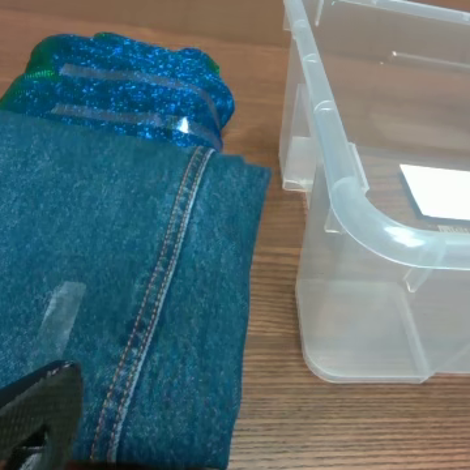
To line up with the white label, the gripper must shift right.
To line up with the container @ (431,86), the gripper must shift right.
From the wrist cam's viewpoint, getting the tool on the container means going up.
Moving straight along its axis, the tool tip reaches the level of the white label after 29.8cm.
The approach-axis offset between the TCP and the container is 32.4cm.
